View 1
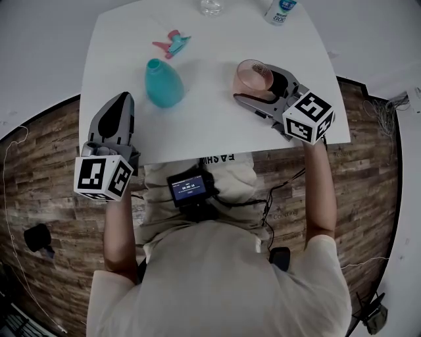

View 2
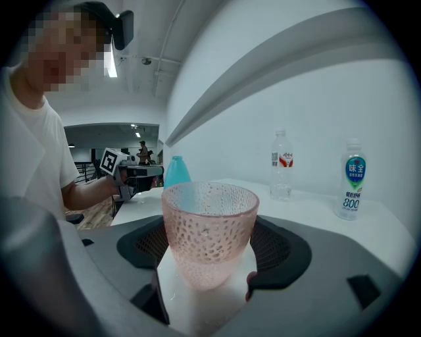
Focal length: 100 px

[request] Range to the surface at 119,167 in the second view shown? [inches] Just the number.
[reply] 8.9
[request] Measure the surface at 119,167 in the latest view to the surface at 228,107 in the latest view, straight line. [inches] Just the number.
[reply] 33.4
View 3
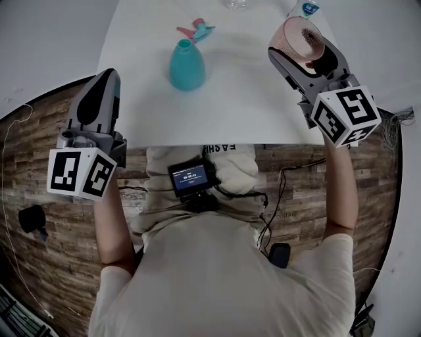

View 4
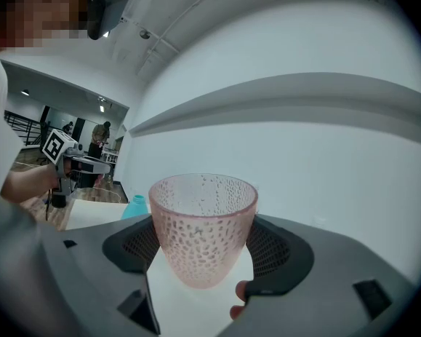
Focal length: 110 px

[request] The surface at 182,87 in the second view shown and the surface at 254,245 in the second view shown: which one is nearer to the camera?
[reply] surface at 254,245 in the second view shown
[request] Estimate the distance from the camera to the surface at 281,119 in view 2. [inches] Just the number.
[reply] 16.4
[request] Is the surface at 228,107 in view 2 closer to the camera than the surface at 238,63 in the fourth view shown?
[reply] No
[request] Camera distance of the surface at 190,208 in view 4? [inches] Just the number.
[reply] 4.1
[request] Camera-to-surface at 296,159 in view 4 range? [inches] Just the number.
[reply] 17.2
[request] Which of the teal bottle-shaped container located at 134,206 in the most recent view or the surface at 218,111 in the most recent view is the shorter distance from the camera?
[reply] teal bottle-shaped container located at 134,206 in the most recent view
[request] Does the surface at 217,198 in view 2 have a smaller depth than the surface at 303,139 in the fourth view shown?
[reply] Yes
